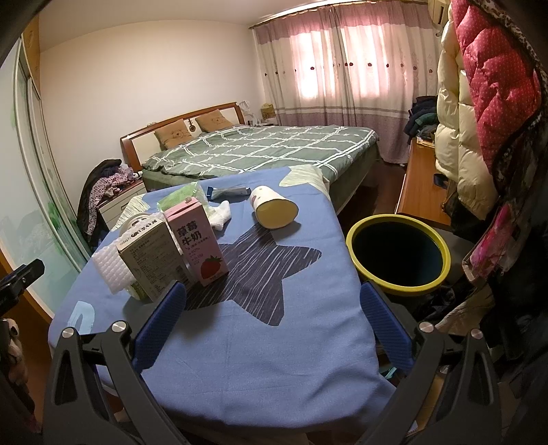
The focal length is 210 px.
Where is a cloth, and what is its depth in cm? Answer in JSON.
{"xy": [260, 342], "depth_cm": 21.7}
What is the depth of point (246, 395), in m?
0.16
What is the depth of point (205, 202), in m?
0.48
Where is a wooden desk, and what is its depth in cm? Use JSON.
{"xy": [421, 191], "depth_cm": 78.3}
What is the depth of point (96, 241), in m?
1.66
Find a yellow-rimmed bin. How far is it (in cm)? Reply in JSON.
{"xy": [399, 254], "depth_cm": 46.9}
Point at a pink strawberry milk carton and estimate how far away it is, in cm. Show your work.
Position in the image: (198, 239)
Edge pixels: (181, 249), (214, 233)
Size in pixels = sqrt((214 - 181)**2 + (249 - 233)**2) = 37 px
Real size ~ 4.9 cm
Depth = focal length * real size / size in pixels = 210 * 4.9 / 37 = 27.8 cm
